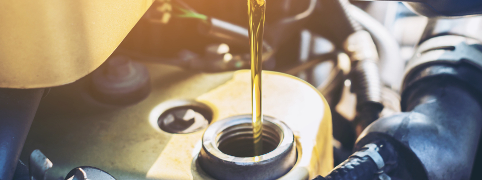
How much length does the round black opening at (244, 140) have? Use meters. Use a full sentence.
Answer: The longest side of the round black opening at (244, 140) is approximately 0.033 m.
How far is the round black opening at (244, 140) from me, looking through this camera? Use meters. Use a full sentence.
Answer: The picture puts the round black opening at (244, 140) at a depth of 0.244 m.
